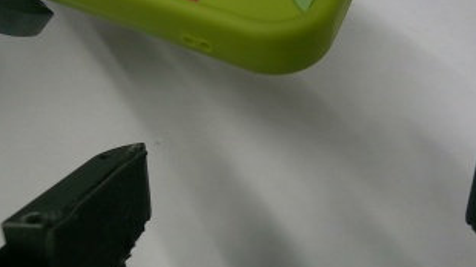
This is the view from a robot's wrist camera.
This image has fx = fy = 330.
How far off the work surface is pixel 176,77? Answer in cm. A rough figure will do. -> It's 0 centimetres up.
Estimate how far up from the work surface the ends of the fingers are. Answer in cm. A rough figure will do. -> I'd estimate 3 centimetres.
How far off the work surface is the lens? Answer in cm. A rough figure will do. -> It's 13 centimetres up.
